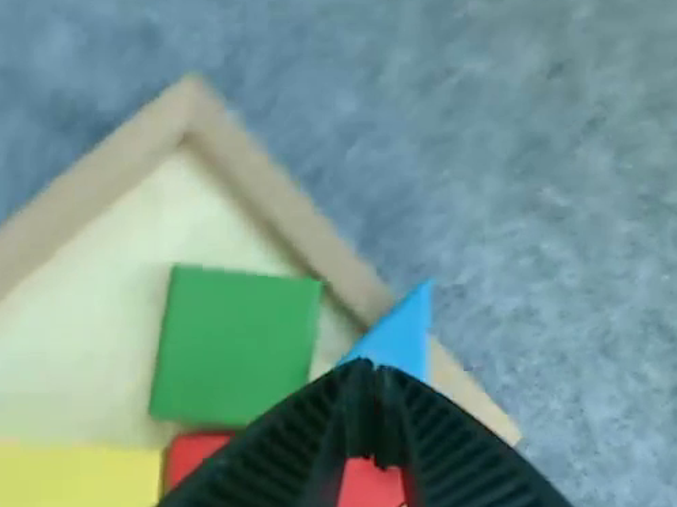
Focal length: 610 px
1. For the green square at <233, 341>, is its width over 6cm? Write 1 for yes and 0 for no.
0
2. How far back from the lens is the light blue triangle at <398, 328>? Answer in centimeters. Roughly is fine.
14
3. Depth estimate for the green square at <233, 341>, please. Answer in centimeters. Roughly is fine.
14
